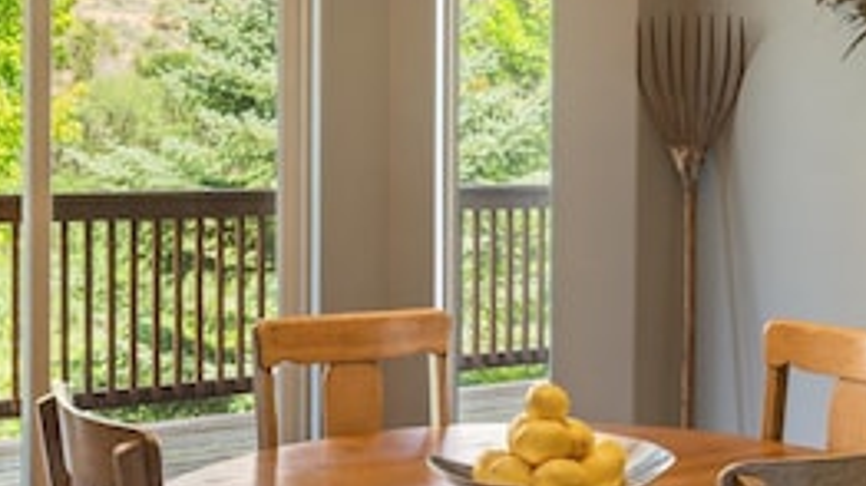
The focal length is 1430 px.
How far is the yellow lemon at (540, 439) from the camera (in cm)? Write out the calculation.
Endpoints: (508, 445), (579, 445)
Real size ~ 11.0 cm
Size in the image = 579 - 508 = 71 px
Distance from the camera = focal length * real size / size in the image = 1430 * 11.0 / 71 = 221.5 cm
